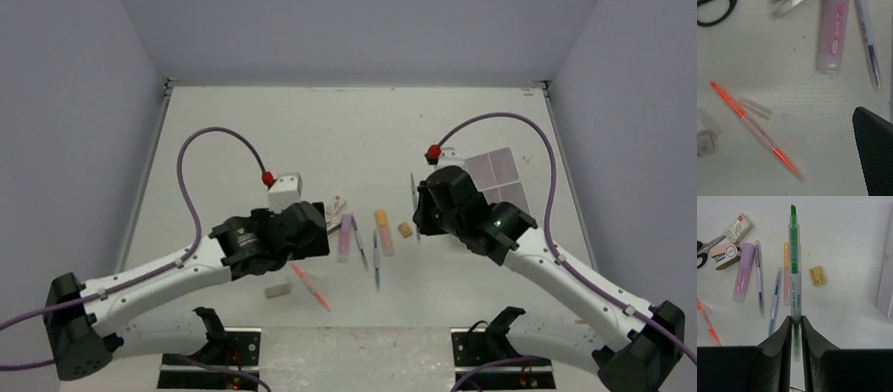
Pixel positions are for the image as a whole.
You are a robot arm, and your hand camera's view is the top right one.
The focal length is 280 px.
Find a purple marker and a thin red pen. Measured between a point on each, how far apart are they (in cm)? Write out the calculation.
Purple marker: at (836, 9), depth ≈ 27.0 cm
Thin red pen: at (756, 130), depth ≈ 28.7 cm
Difference across the image ≈ 14.3 cm
Depth difference = 28.7 − 27.0 = 1.7 cm
Straight-line distance = √(difference across the image² + depth difference²) = √(14.3² + 1.7²) = 14.4 cm
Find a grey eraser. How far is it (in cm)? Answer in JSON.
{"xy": [702, 139], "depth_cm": 27.1}
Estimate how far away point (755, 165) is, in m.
0.294
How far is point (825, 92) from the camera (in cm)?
29.5
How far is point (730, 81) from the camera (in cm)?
27.6
